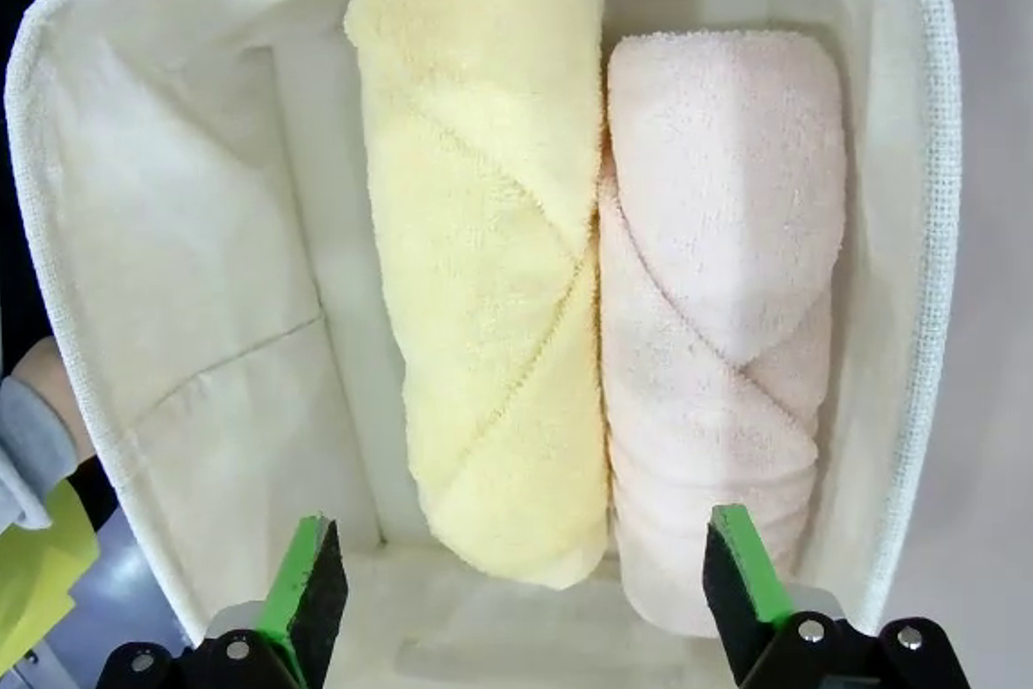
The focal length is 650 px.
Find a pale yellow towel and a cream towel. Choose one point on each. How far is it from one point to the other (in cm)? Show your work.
Pale yellow towel: pixel (476, 42), depth ~ 16.3 cm
Cream towel: pixel (722, 226), depth ~ 17.2 cm
Difference across the image ~ 8.3 cm
Depth difference = 17.2 - 16.3 = 0.9 cm
Distance = sqrt(difference across the image**2 + depth difference**2) = sqrt(8.3**2 + 0.9**2) = 8.3 cm
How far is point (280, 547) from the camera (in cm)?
25.5
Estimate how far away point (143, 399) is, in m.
0.185
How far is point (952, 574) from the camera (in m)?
0.282
